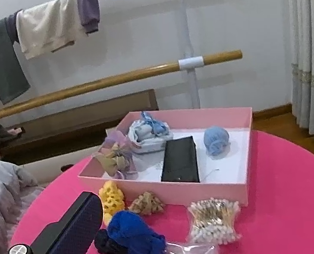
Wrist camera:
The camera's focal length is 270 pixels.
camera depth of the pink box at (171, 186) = 0.38 m
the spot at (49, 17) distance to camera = 1.18 m
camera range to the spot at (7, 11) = 1.36 m
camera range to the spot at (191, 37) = 1.62 m
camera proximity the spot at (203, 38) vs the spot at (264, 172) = The spot at (264, 172)
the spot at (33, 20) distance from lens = 1.18 m
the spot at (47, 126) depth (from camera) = 1.58 m
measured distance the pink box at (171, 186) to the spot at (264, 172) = 0.16 m
